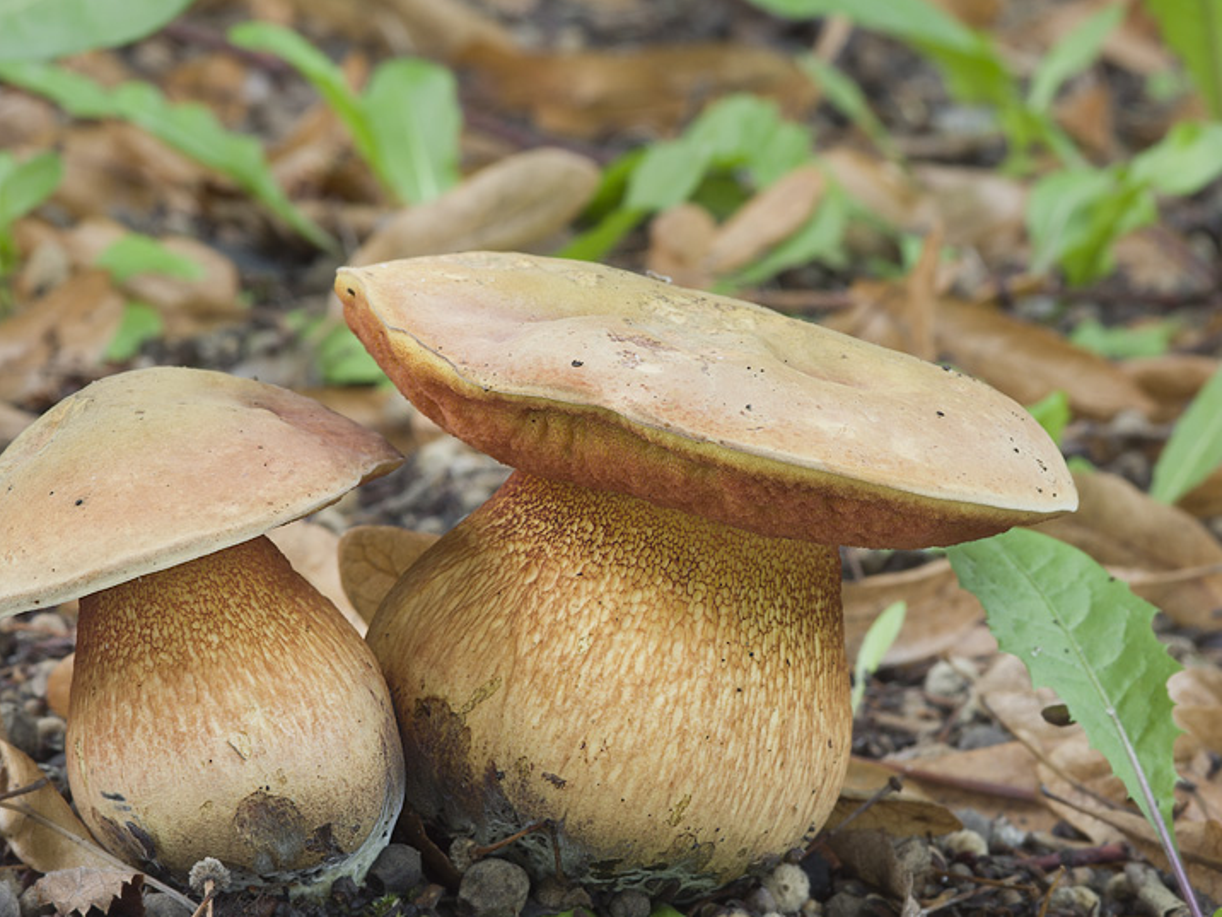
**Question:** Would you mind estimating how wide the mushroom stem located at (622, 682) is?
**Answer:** 6.3 centimetres

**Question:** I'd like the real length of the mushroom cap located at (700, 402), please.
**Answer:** 8.8 centimetres

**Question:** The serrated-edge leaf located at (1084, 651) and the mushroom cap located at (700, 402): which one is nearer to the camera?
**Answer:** the mushroom cap

